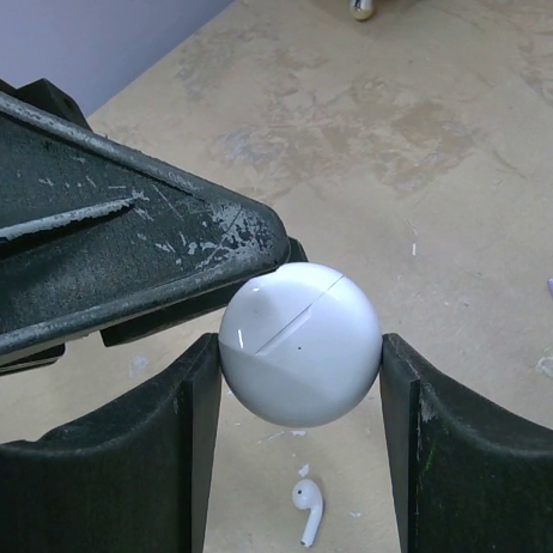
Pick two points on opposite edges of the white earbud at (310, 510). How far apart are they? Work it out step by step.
Physical size ≈ 2.9 cm
Edges: (304, 479), (315, 536)
Size in pixels = √((315 - 304)² + (536 - 479)²) = 58 px
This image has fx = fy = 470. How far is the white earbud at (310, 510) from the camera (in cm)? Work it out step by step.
Distance = focal length × physical size / size in pixels = 470 × 2.9 / 58 = 23.5 cm
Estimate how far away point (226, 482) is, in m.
0.280
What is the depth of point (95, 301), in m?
0.103
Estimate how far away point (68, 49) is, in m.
0.525
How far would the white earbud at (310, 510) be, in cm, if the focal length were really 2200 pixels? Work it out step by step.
Distance = focal length × physical size / size in pixels = 2200 × 2.9 / 58 = 110.0 cm
